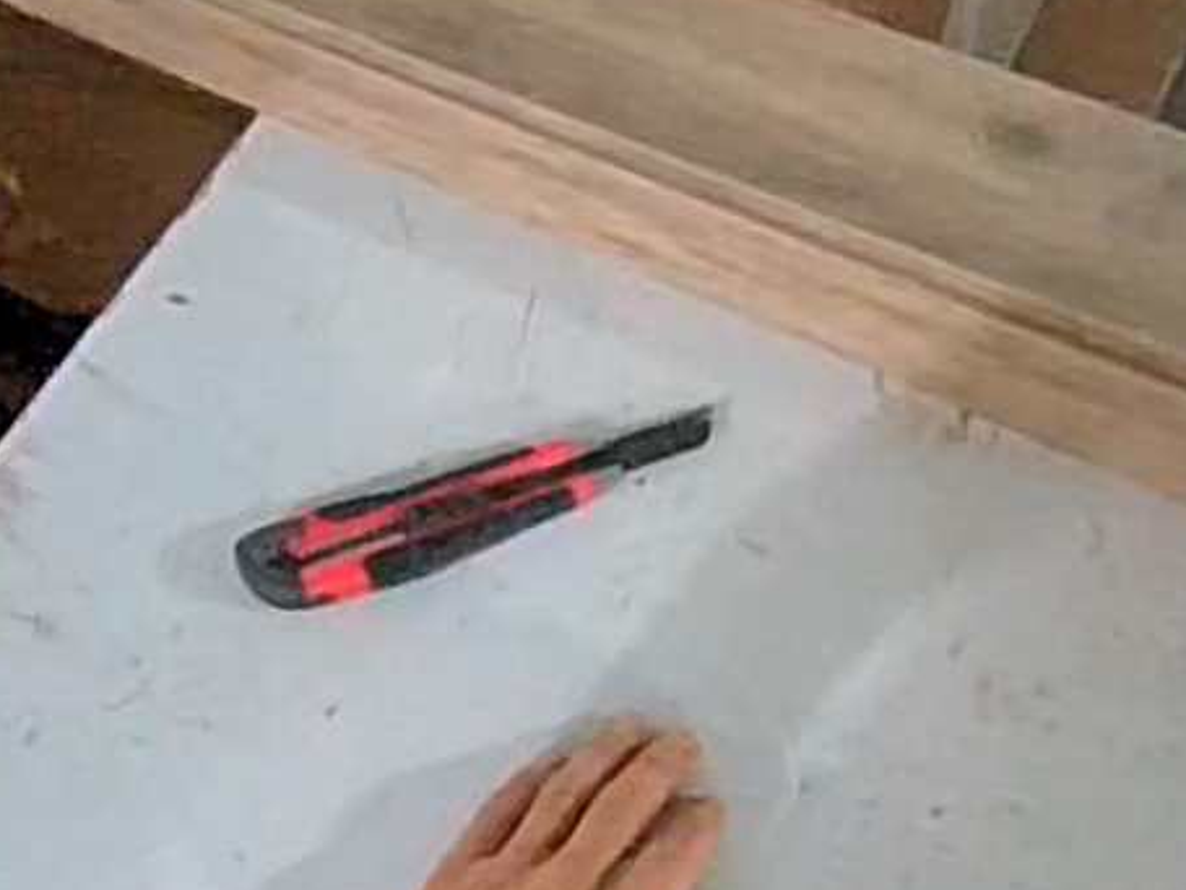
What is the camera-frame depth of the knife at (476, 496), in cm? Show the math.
Opposite edges: (241, 579), (710, 443)
Real span parallel to the image plane: about 18.8 cm
Span in the image = sqrt((710 - 241)^2 + (579 - 443)^2) = 488 px
Focal length: about 1820 px
Depth = focal length * real span / span in the image = 1820 * 18.8 / 488 = 70.1 cm
